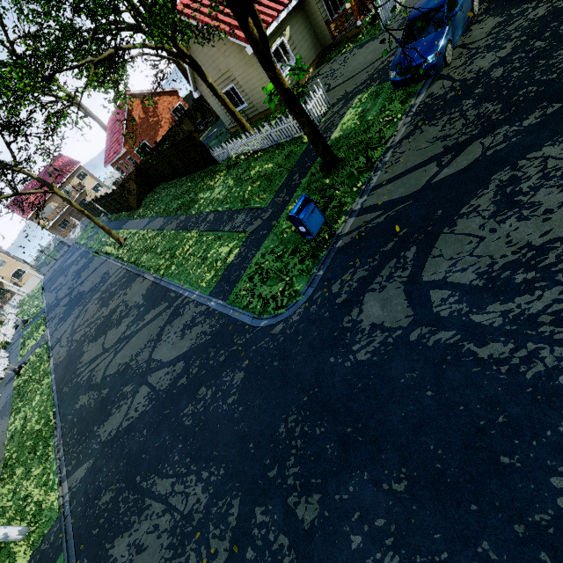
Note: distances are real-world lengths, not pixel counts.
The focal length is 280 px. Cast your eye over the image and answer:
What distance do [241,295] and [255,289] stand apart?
53 centimetres

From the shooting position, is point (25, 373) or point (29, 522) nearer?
point (29, 522)

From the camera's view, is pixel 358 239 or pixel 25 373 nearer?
pixel 358 239

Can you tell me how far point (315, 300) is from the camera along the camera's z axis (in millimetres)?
6645

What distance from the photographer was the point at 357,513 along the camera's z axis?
12.8 ft

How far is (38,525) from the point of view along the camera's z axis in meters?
8.06

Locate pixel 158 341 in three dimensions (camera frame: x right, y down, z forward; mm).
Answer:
(-4370, 2146, 10023)

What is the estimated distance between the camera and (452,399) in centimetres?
398

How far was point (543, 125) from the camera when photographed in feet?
18.5

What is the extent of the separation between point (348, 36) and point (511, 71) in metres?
12.9

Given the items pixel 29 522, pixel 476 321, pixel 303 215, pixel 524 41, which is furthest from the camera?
pixel 29 522

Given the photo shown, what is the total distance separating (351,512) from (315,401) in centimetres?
165

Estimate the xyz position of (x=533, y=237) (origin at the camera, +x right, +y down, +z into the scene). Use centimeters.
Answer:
(408, -71, 456)

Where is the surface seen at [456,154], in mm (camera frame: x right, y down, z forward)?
(4105, -2988, 6617)

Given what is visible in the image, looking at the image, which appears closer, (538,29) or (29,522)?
(538,29)

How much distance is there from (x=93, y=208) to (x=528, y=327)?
151ft

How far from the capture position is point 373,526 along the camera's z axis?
12.2 ft

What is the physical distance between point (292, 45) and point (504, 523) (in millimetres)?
20824

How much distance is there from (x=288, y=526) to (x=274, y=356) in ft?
9.62

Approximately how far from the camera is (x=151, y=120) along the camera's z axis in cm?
3341

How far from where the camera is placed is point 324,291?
21.8 feet

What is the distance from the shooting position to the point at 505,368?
3836 mm

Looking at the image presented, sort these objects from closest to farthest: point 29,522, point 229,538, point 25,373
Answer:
point 229,538, point 29,522, point 25,373
